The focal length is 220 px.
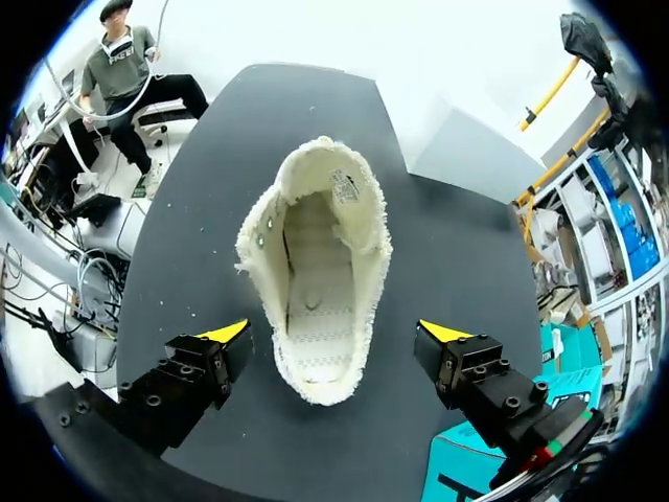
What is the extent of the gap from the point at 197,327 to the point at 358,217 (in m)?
0.181

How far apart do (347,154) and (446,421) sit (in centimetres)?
30.2

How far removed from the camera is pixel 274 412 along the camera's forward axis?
15.8 centimetres

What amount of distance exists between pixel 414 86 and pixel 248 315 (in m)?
0.430

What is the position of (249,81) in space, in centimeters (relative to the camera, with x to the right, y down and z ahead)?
(-20.0, -38.5, 37.0)

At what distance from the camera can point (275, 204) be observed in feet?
0.499

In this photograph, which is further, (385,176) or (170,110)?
(170,110)

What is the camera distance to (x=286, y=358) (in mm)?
143

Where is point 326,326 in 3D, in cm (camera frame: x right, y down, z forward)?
(-0.9, 7.2, 19.6)

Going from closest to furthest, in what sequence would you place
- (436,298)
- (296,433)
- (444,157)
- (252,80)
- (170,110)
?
(296,433) → (436,298) → (444,157) → (252,80) → (170,110)

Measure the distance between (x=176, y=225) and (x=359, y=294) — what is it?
0.219m

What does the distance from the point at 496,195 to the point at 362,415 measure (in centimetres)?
45.7

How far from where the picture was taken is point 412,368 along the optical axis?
20.6cm

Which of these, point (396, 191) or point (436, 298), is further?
point (396, 191)

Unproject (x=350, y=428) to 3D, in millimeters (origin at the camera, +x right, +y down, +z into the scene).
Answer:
(14, 179, 166)

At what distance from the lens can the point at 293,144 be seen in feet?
0.981

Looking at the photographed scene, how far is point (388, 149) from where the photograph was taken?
0.347 meters

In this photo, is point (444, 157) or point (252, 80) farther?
point (252, 80)

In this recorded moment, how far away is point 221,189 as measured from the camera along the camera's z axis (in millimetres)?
241

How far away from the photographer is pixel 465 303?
0.257m

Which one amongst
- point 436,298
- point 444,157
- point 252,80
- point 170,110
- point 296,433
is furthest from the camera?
point 170,110

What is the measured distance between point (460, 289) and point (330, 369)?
0.201 m

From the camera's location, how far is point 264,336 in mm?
189
